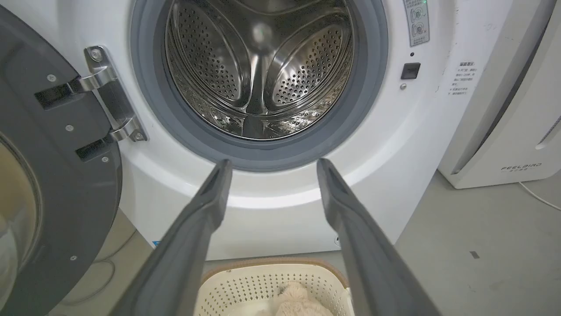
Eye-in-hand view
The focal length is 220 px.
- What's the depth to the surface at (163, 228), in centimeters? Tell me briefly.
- Approximately 46cm.
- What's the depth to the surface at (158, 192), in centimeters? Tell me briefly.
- Approximately 39cm.
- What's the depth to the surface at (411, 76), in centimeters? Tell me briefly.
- Approximately 30cm.
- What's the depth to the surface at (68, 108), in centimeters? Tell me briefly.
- Approximately 23cm.
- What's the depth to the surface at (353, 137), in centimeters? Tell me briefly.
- Approximately 36cm.
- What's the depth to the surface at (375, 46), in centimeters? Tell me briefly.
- Approximately 27cm.
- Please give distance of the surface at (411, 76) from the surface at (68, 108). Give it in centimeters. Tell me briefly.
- Roughly 44cm.
